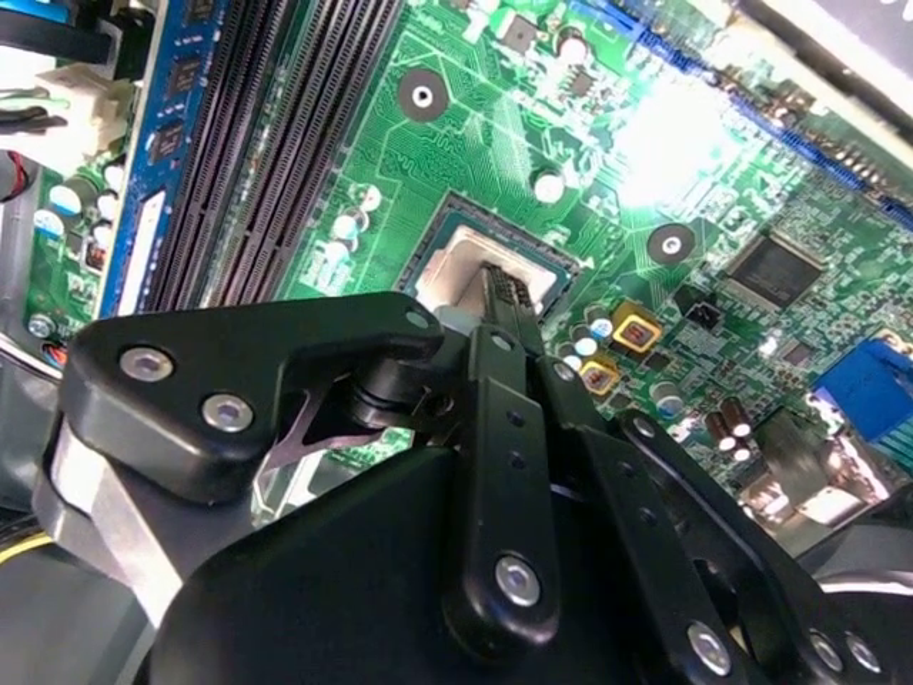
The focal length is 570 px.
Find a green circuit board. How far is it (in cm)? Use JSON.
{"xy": [648, 149], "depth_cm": 13.9}
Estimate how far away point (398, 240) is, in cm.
15.6
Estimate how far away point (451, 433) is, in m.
0.10
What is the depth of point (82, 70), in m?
0.12
